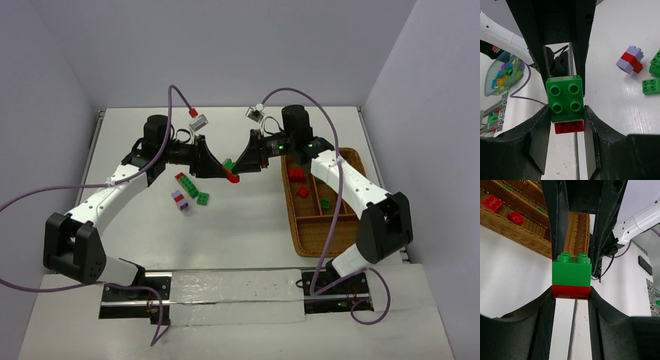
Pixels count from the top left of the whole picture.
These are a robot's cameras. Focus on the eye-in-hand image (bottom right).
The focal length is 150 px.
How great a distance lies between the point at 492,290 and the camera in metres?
0.343

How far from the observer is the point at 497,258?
0.375 m

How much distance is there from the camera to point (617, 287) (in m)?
0.652

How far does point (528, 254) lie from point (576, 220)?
290mm

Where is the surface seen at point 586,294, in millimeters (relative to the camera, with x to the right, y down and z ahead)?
(14, 21, 125)

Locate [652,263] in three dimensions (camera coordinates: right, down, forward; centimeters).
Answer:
(69.8, -5.6, 120.3)

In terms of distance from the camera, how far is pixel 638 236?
0.958 m

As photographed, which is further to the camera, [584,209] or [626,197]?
[626,197]

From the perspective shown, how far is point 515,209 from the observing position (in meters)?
0.441

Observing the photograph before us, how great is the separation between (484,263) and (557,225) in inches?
11.19

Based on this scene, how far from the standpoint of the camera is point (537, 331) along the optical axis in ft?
0.266

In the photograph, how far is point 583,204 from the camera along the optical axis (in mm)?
160

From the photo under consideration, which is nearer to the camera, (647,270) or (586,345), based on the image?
(586,345)

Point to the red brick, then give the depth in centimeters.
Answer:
[570, 291], 12.5 centimeters

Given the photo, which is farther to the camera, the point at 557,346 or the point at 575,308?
the point at 575,308

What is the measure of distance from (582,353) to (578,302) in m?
0.150

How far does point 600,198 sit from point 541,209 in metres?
0.409

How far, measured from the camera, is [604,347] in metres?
0.062
